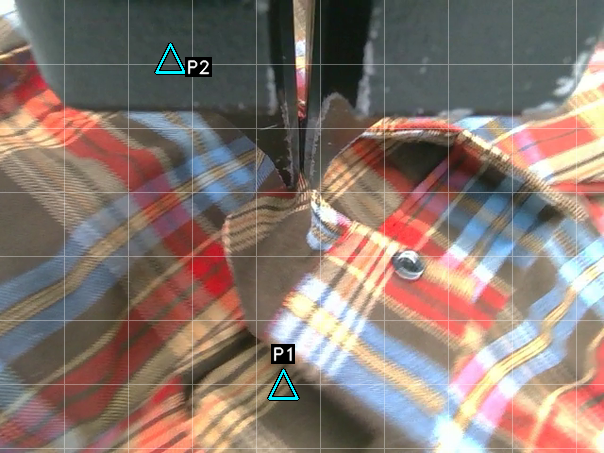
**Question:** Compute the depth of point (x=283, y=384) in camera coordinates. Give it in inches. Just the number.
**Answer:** 5

